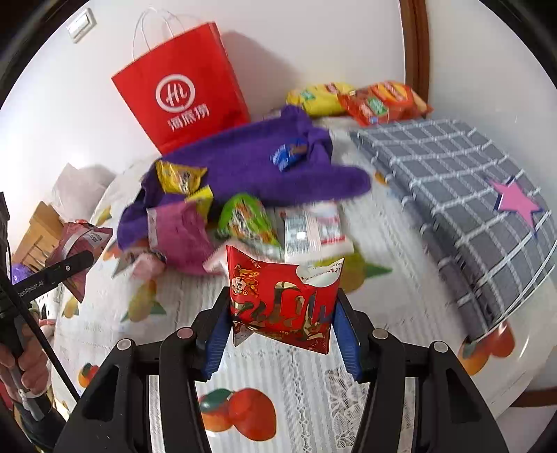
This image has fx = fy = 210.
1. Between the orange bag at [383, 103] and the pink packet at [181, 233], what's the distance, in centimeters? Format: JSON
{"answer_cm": 40.5}
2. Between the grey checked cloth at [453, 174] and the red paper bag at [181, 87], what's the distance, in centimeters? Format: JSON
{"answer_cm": 48.1}
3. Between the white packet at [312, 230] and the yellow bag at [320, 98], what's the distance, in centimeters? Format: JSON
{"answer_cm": 33.6}
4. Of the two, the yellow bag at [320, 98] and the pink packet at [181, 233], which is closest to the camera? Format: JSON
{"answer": "pink packet"}
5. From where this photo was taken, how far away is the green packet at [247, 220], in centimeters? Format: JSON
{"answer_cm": 21.2}
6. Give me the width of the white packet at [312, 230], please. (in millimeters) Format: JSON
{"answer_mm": 60}
